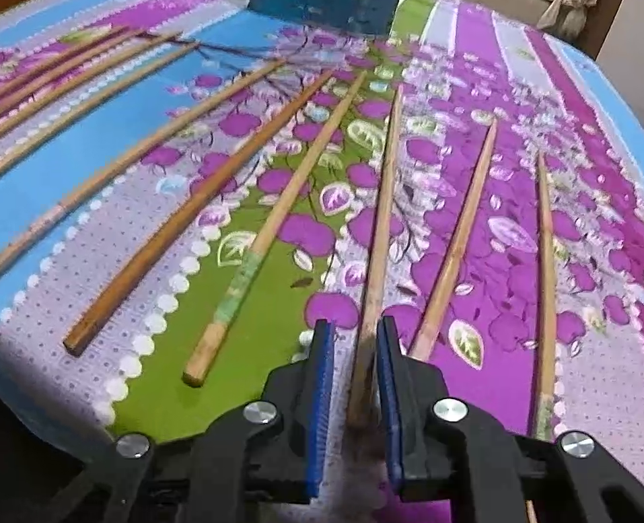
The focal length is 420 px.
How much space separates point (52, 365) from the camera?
0.363ft

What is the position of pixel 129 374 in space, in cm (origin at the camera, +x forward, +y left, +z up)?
(11.6, 6.0, -3.6)

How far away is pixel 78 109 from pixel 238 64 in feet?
0.384

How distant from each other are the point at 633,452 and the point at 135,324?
193 mm

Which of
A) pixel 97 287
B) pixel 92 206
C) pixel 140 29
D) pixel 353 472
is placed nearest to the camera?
pixel 353 472

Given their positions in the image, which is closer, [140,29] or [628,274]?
[628,274]

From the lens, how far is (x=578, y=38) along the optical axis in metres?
1.179

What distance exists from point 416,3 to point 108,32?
1.388 feet

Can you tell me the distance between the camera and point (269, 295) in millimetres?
145

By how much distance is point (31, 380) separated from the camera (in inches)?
4.20

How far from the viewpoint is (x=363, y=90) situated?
10.36 inches

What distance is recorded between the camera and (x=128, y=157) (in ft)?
0.571

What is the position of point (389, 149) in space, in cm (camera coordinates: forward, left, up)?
(21.4, -3.6, 6.0)

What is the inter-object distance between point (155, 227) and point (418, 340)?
109 millimetres

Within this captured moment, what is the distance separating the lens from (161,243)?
0.147 meters

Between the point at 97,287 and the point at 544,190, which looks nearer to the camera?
the point at 97,287

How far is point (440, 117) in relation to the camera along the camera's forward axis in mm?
257

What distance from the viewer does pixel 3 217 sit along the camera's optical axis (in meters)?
0.143

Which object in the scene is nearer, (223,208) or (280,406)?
(280,406)

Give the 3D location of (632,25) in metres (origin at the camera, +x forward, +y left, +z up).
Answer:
(0.997, -1.118, 0.850)

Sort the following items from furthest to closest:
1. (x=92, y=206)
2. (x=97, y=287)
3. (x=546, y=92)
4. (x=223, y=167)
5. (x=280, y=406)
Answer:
(x=546, y=92) > (x=223, y=167) > (x=92, y=206) > (x=97, y=287) > (x=280, y=406)

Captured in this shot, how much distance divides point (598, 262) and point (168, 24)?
1.231 ft

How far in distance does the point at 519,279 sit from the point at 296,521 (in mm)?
136
